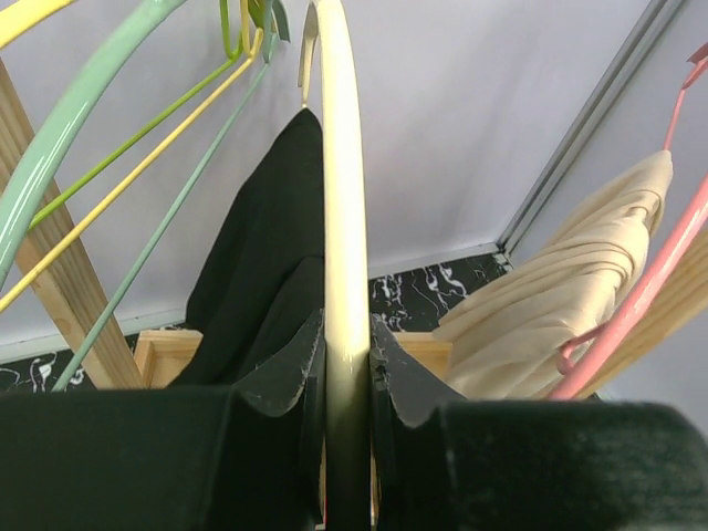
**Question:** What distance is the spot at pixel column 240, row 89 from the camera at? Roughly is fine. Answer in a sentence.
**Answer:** From where the picture was taken, the spot at pixel column 240, row 89 is about 17 inches away.

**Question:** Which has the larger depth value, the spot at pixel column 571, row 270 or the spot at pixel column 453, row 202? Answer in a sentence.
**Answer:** From the camera's viewpoint, the farther of the spot at pixel column 571, row 270 and the spot at pixel column 453, row 202 is the spot at pixel column 453, row 202.

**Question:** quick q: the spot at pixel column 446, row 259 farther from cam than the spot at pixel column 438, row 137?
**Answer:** yes

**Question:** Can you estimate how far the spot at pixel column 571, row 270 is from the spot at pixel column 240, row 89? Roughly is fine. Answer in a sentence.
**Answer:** The vector from the spot at pixel column 240, row 89 to the spot at pixel column 571, row 270 has a length of 14 inches.

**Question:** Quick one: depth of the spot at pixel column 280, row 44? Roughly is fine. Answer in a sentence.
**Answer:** The range from the camera to the spot at pixel column 280, row 44 is 16 inches.

